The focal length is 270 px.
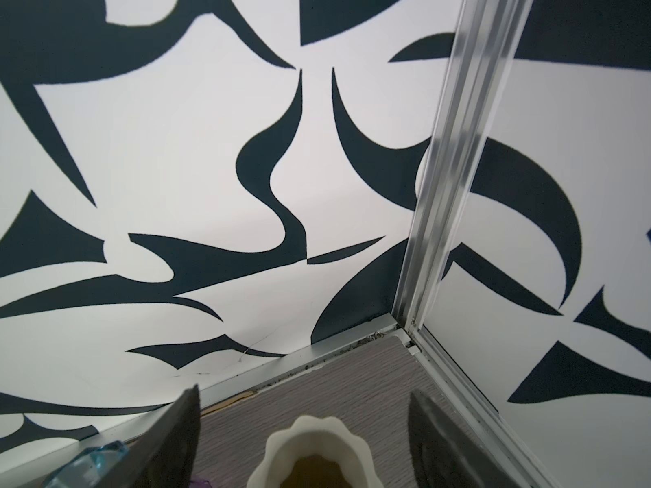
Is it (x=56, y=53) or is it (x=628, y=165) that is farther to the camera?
(x=628, y=165)

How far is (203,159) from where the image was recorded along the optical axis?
0.691 ft

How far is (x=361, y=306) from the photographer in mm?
399

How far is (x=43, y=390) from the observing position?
0.24 meters

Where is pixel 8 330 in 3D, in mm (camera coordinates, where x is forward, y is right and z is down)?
(207, -260, 66)

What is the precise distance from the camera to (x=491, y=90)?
0.26 metres

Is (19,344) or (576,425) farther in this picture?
(576,425)

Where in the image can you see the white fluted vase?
(312,452)

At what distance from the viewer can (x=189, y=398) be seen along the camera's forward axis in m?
0.08

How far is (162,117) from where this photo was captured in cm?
18.5

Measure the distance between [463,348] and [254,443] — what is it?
285 millimetres

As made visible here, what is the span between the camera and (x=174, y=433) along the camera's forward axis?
0.07m

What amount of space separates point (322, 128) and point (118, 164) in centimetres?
15.9

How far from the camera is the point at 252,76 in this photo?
197 mm

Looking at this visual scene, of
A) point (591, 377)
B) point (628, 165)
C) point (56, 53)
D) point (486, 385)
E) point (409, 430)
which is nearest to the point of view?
point (409, 430)

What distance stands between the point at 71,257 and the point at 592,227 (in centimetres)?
40.6

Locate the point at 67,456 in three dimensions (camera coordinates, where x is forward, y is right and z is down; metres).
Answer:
(0.273, -0.276, 0.212)

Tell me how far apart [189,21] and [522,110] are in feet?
0.88
